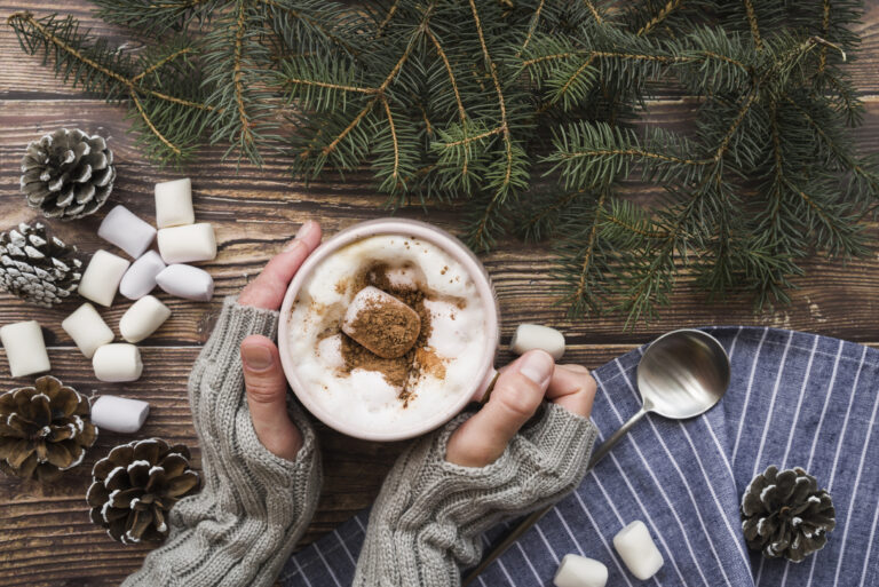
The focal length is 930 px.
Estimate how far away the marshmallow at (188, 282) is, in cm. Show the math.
Opposite edges: (155, 276), (213, 290)
Actual span ≈ 3.5 cm
Apparent span = sqrt((213 - 155)^2 + (290 - 276)^2) = 60 px
Distance = focal length * actual span / apparent span = 930 * 3.5 / 60 = 54.2 cm
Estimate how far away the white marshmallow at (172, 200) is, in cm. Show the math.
Opposite edges: (171, 180), (176, 226)
Actual span ≈ 2.7 cm
Apparent span = sqrt((176 - 171)^2 + (226 - 180)^2) = 46 px
Distance = focal length * actual span / apparent span = 930 * 2.7 / 46 = 54.6 cm
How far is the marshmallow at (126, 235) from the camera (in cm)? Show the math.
Opposite edges: (105, 216), (148, 247)
Actual span ≈ 3.1 cm
Apparent span = sqrt((148 - 105)^2 + (247 - 216)^2) = 53 px
Distance = focal length * actual span / apparent span = 930 * 3.1 / 53 = 54.4 cm
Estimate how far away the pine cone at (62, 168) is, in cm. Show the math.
Opposite edges: (20, 174), (116, 174)
Actual span ≈ 5.5 cm
Apparent span = 116 - 20 = 96 px
Distance = focal length * actual span / apparent span = 930 * 5.5 / 96 = 53.3 cm
